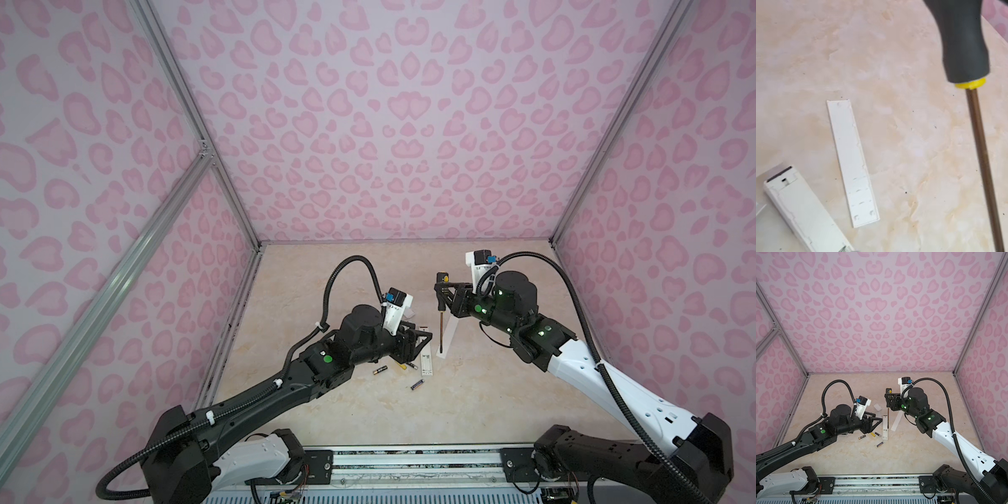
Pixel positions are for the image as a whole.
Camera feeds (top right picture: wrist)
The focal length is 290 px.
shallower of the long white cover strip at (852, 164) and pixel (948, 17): Pixel (948, 17)
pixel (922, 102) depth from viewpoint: 17.0 inches
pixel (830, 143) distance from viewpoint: 14.3 inches
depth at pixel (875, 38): 18.5 inches
